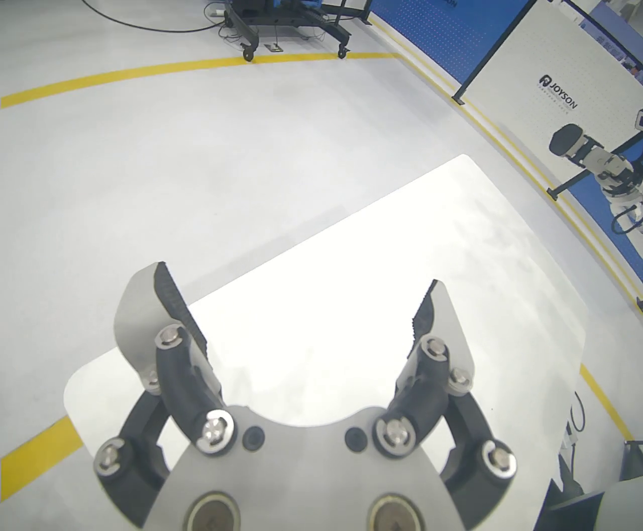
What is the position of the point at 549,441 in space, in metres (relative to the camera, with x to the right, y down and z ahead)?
(0.453, 0.320, 0.401)

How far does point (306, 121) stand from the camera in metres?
1.53

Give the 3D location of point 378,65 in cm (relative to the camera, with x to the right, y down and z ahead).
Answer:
(71.0, -203.5, 229.7)

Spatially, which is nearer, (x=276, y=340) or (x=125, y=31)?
(x=276, y=340)

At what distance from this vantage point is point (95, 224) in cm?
87.1

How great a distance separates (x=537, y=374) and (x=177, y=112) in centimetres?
172.7

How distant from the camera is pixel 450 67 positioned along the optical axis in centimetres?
246.9

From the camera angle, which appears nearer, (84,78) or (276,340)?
(276,340)

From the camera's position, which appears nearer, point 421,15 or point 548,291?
point 548,291

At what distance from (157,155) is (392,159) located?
1431 millimetres

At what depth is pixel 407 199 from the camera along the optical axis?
0.52 m

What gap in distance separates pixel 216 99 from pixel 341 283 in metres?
1.52

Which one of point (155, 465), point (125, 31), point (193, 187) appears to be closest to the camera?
point (155, 465)

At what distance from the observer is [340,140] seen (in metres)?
1.56

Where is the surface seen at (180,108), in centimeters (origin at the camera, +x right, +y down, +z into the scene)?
(-67.6, -86.0, 123.5)

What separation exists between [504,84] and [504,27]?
48.8 centimetres

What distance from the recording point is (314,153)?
4.673 ft

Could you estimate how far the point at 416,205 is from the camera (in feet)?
1.71

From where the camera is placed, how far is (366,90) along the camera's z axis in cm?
198.0

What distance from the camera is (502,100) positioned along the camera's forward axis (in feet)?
7.52

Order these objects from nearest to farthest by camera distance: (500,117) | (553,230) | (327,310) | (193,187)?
1. (327,310)
2. (193,187)
3. (553,230)
4. (500,117)

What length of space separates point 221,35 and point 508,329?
94.72 inches

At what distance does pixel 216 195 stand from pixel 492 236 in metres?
1.04
